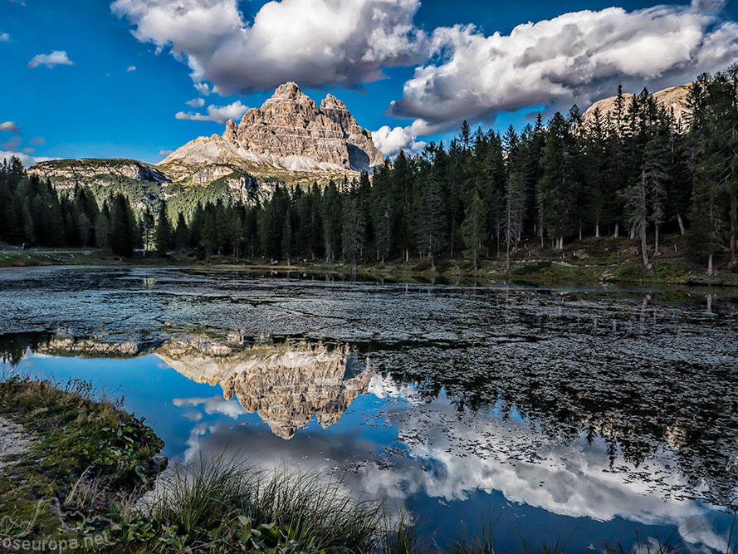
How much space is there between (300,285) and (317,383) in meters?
40.5

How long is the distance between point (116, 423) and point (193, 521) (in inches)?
186

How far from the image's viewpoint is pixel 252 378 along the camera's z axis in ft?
43.6

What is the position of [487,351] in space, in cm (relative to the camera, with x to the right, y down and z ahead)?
(499, 314, 1712)

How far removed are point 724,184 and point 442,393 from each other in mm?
55814

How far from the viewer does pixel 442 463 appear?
799 centimetres

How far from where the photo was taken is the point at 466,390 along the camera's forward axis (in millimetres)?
12334

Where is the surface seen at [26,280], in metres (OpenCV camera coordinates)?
(-40.82, 0.42, 49.57)

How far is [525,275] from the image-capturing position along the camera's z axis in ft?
219

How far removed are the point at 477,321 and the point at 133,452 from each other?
20224mm

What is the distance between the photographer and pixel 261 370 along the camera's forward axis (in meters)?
14.1

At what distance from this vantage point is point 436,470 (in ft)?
25.5

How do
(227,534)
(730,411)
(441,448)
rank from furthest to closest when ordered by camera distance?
(730,411)
(441,448)
(227,534)

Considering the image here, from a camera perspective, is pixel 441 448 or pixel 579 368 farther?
pixel 579 368

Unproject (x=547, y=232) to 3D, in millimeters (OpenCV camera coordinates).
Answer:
(34812, -8691, 79405)

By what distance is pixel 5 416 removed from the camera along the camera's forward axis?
875 centimetres

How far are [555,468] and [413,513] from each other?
3.16 m

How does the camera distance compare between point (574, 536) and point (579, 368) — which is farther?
point (579, 368)

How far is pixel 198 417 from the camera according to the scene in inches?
411

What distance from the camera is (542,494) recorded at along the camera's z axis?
7.02 m

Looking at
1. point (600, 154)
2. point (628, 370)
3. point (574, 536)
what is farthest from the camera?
point (600, 154)

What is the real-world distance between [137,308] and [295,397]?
878 inches

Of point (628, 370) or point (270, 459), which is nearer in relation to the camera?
point (270, 459)
